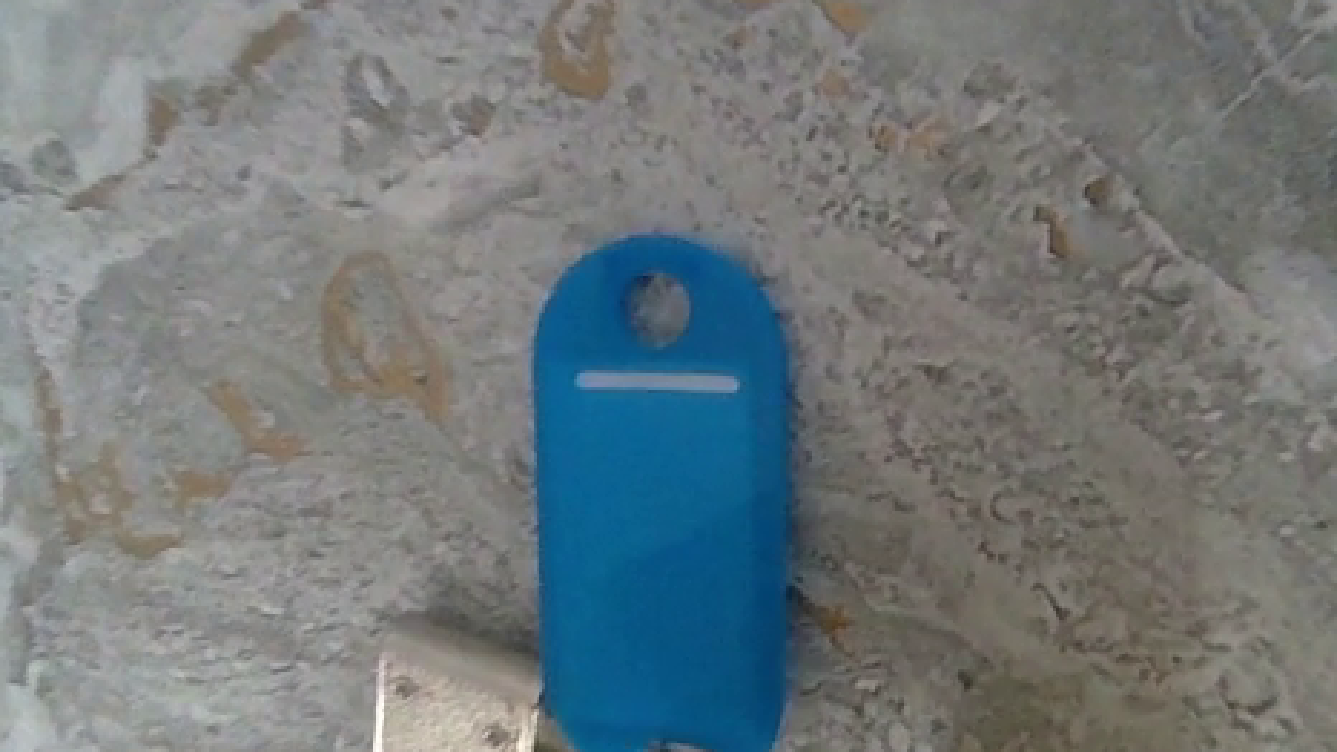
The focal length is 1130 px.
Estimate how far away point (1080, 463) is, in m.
0.09
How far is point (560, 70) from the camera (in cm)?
9.3
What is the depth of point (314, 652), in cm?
11.9
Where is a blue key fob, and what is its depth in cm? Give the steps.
Pixel: (661, 440)
Edges: (540, 520), (787, 515)
Size in pixels = sqrt((787 - 540)^2 + (520 - 515)^2) = 247 px
Real size: about 2.2 cm
Distance from the camera = focal length * real size / size in pixels = 1130 * 2.2 / 247 = 10.1 cm
